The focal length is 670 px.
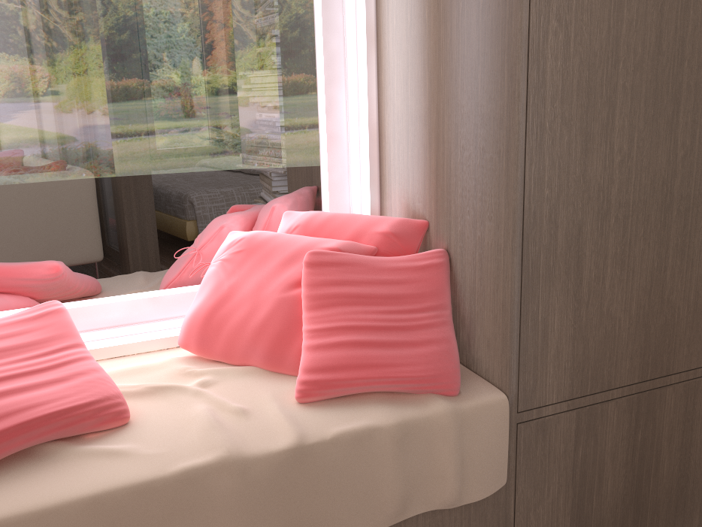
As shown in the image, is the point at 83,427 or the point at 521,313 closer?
the point at 83,427

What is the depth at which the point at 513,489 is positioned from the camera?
145 cm

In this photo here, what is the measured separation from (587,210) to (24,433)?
3.75 feet

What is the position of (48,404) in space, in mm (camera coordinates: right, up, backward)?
(-547, -254, -1202)

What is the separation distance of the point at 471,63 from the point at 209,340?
85 cm

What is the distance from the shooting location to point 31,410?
1.18 metres

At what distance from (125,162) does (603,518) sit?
1445 mm

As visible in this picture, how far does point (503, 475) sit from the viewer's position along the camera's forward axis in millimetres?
1413

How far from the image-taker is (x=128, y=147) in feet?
5.47

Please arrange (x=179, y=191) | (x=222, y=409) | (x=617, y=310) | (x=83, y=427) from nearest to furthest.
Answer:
(x=83, y=427) < (x=222, y=409) < (x=617, y=310) < (x=179, y=191)

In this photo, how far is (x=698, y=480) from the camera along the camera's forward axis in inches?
66.5

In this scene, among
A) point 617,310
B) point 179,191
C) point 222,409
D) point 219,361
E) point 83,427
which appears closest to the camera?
point 83,427

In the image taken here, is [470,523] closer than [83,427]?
No

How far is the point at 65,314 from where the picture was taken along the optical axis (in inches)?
57.1

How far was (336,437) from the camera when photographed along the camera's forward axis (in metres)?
1.24

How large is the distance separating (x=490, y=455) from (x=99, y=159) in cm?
115

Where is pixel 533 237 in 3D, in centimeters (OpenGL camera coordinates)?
(36, 5, -132)

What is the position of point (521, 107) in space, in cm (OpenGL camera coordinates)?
(32, 29, -125)

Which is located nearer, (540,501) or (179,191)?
(540,501)

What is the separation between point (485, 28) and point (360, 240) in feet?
1.86

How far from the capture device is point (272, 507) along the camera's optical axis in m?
1.20

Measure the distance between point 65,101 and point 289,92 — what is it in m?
0.56

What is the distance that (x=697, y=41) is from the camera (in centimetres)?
138
